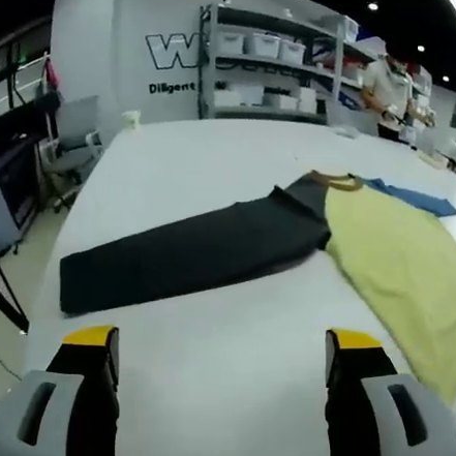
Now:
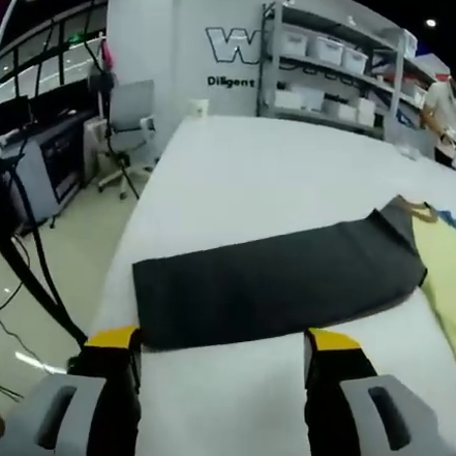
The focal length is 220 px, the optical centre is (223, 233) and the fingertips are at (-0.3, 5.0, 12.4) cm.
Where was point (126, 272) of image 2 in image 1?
[59, 266]
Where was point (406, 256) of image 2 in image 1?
[308, 224]
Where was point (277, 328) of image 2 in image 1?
[173, 292]
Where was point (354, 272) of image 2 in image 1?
[242, 242]
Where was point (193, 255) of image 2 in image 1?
[110, 245]
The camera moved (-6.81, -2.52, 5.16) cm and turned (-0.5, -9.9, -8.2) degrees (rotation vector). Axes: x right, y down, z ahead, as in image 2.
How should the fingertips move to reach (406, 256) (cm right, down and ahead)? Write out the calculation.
In image 1: (308, 224)
Lens distortion: too large to triangulate
Estimated depth ≈ 19.8 cm
Right of the camera ≈ 22.4 cm
Down from the camera ≈ 2.8 cm
Offset = (right, down, depth) - fingertips = (22.4, 2.8, 19.8) - (-0.3, 5.0, 12.4) = (22.7, -2.2, 7.4) cm
Between the fingers? no
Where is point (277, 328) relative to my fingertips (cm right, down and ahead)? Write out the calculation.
In image 1: (173, 292)
Lens distortion: too large to triangulate
Estimated depth ≈ 15.0 cm
Right of the camera ≈ 4.0 cm
Down from the camera ≈ 7.0 cm
Offset = (right, down, depth) - fingertips = (4.0, 7.0, 15.0) - (-0.3, 5.0, 12.4) = (4.3, 2.0, 2.6) cm
Between the fingers? no
